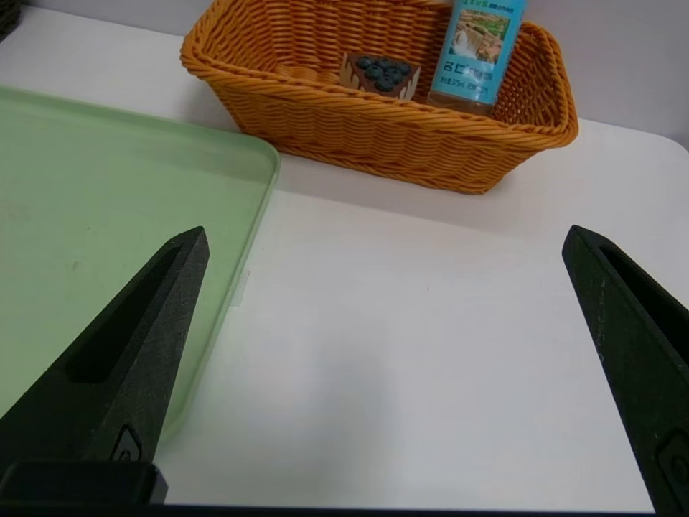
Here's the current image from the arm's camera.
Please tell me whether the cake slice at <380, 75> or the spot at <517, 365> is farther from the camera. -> The cake slice at <380, 75>.
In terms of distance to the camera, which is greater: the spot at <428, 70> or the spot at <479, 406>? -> The spot at <428, 70>.
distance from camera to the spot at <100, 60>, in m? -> Approximately 0.467 m.
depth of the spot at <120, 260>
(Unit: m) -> Approximately 0.309 m.
